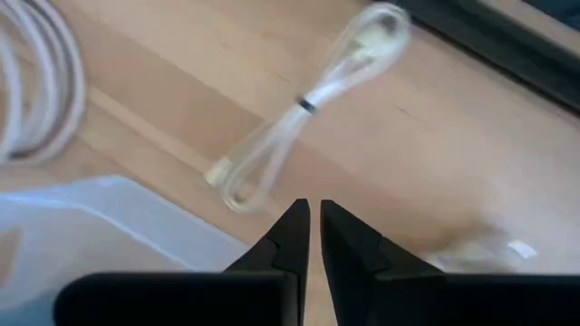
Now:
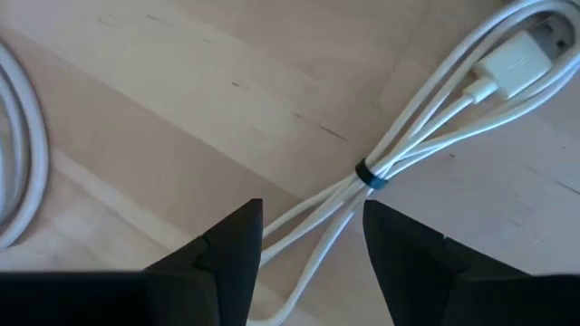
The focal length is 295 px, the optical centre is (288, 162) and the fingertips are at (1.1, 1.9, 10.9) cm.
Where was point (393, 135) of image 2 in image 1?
[318, 79]
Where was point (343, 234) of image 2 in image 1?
[291, 144]
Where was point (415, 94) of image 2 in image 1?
[325, 54]
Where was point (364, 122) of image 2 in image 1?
[303, 72]
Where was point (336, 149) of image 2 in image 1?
[287, 89]
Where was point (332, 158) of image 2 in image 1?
[284, 94]
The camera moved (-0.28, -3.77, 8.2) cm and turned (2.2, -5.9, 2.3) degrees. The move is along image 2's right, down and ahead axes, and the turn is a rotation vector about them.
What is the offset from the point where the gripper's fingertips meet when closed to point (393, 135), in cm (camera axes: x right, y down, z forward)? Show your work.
Match in image 1: (318, 79)
Lens distortion: small
Without the rotation = (318, 79) rotated by (-2.2, 5.9, -2.3) degrees = (345, 88)
Shift in x = 345 − 393 = -48 px
Pixels from centre = 345 − 288 = 57 px
Depth = (focal length × move right − pixels from centre × move ahead) ÷ shift = (295 × (-0.28) − 57 × 8.2) ÷ (-48) = (-82.6 − 467.4) ÷ (-48) = -550 ÷ (-48) = 11.5 cm
Right of the camera = (x − centre x) × depth ÷ focal length = (393 − 288) × 11.5 ÷ 295 = 4.1 cm
Down from the camera = (y − centre y) × depth ÷ focal length = (135 − 162) × 11.5 ÷ 295 = -1.1 cm
From the fingertips = (right, down, depth) − fingertips = (4.1, -1.1, 11.5) − (1.1, 1.9, 10.9) = (3.0, -3.0, 0.6) cm
Is that point where the fingertips would close? no
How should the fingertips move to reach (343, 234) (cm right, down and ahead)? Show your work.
Match in image 1: (291, 144)
Lens distortion: small
Without the rotation = (291, 144) rotated by (-2.2, 5.9, -2.3) degrees = (321, 155)
Shift in y = 155 − 234 = -79 px
Pixels from centre = 155 − 162 = -7 px
Depth = (focal length × move down − pixels from centre × move ahead) ÷ shift = (295 × (-3.77) − (-7) × 8.2) ÷ (-79) = (-1112.15 − (-57.4)) ÷ (-79) = -1054.75 ÷ (-79) = 13.4 cm
Right of the camera = (x − centre x) × depth ÷ focal length = (343 − 288) × 13.4 ÷ 295 = 2.5 cm
Down from the camera = (y − centre y) × depth ÷ focal length = (234 − 162) × 13.4 ÷ 295 = 3.3 cm
From the fingertips = (right, down, depth) − fingertips = (2.5, 3.3, 13.4) − (1.1, 1.9, 10.9) = (1.4, 1.4, 2.5) cm
Is that point where the fingertips would close? no
